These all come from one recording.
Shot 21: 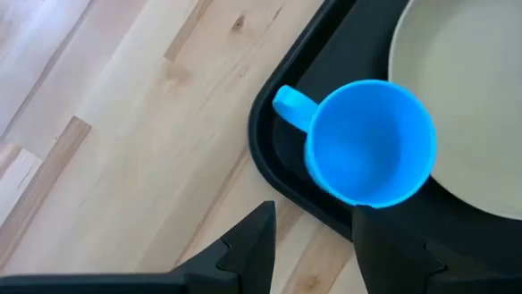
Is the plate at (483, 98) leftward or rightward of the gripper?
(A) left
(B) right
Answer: (B)
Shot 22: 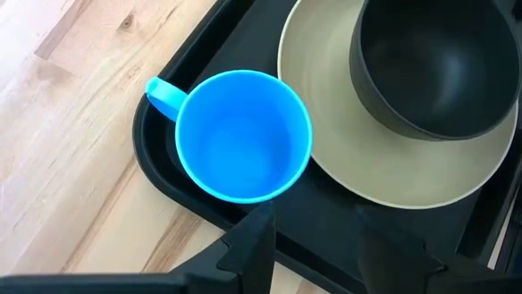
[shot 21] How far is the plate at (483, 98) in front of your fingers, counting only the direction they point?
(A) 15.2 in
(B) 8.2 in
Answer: (B)
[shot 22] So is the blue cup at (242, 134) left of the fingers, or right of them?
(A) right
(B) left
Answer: (B)
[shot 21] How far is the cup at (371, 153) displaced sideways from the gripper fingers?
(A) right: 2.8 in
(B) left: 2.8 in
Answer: (A)
